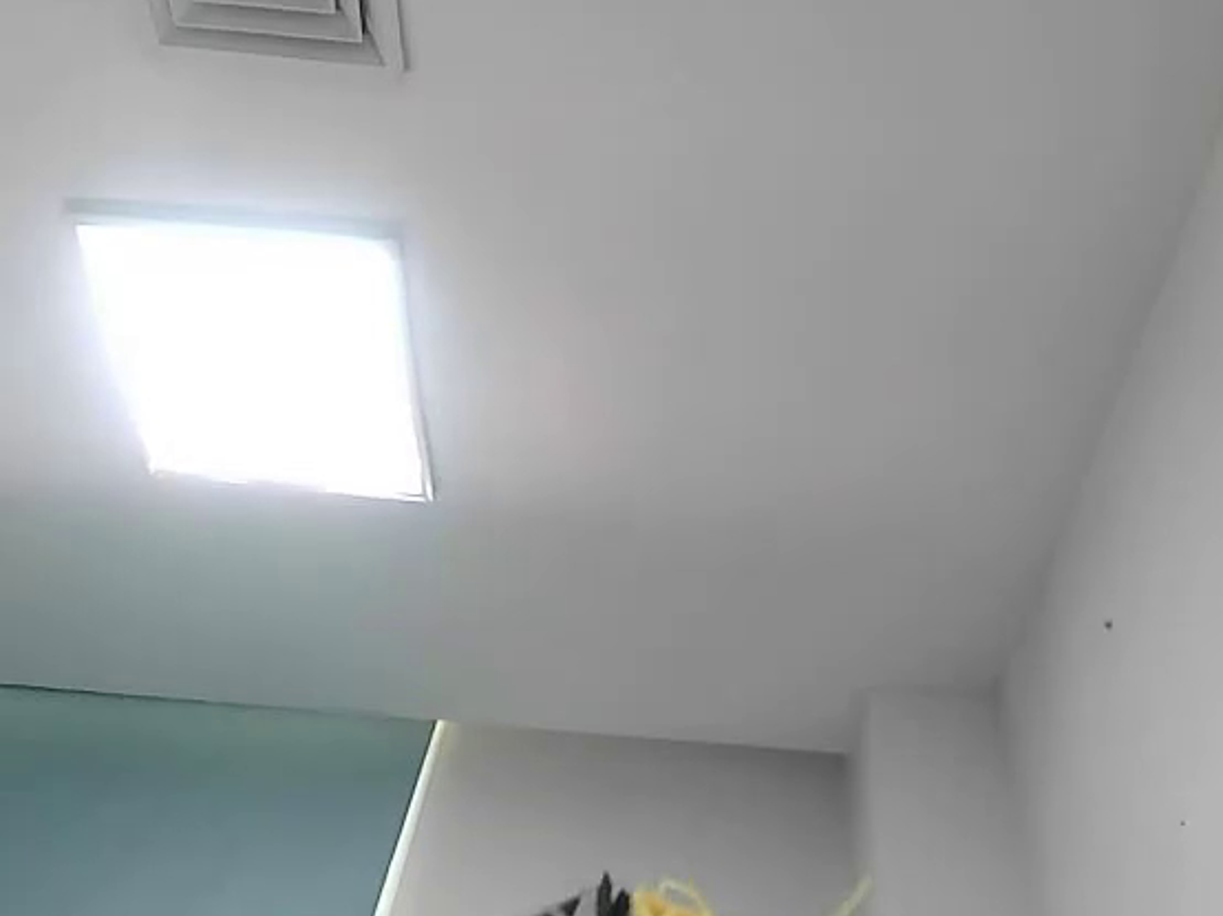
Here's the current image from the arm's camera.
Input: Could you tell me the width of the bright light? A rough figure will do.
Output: 34cm
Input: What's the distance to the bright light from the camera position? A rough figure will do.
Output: 111cm
